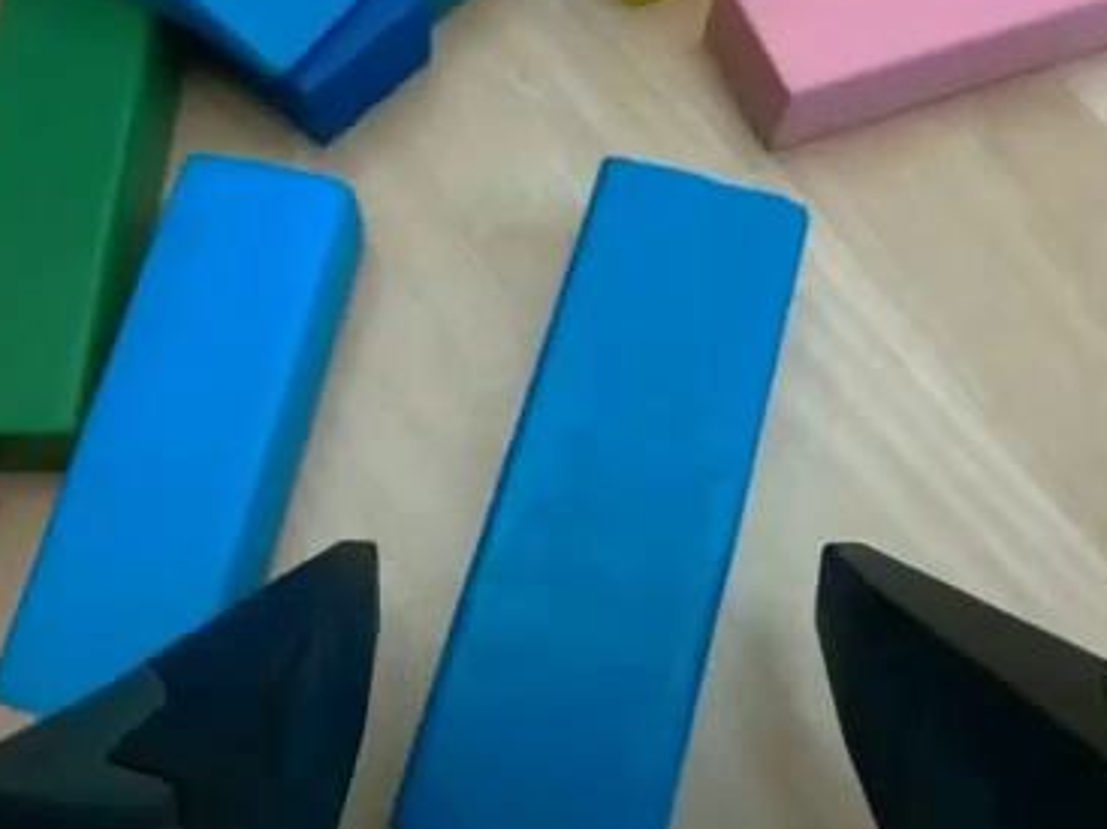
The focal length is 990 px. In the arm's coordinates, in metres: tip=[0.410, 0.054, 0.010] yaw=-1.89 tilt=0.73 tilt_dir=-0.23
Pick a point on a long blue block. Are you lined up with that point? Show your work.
Long blue block: pixel (544, 767)
Going straight down, the gripper lands at: (605, 586)
Gap right in the picture ≈ -0.007 m
Gap up in the picture ≈ -0.020 m
Picture right, in the arm's axes = (cos(yaw), sin(yaw)) = (cos(-1.89), sin(-1.89)) = (-0.314, -0.949)
Picture up, in the arm's axes = (-sin(yaw), cos(yaw)) = (0.949, -0.314)
Move = gap right × picture right + gap up × picture up = -0.007 × (-0.314, -0.949) + (-0.020) × (0.949, -0.314) = (-0.017, 0.013) m
New position = tip + move = (0.410, 0.054) + (-0.017, 0.013) = (0.393, 0.067) m
Length of the move = √((-0.017)² + 0.013²) = 0.021 m
Lined up (within 0.02 m)? 0.021 ≥ 0.02, so no
